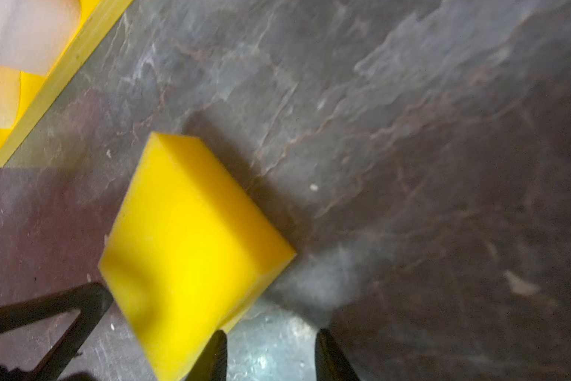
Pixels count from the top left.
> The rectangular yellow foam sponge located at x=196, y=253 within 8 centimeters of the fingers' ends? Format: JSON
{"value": true}
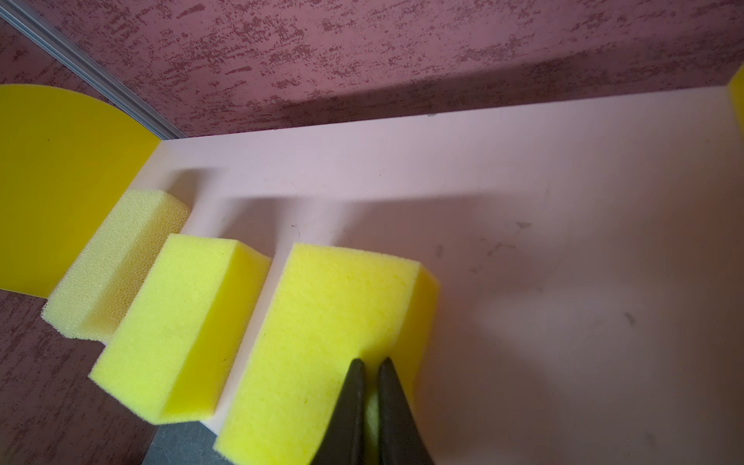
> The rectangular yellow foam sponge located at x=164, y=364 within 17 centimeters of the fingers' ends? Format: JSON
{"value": true}
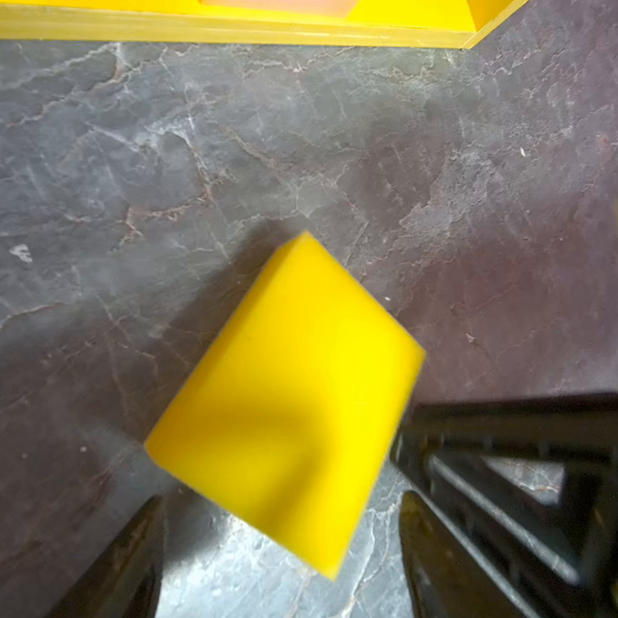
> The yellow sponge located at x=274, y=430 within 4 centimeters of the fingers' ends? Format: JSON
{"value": true}
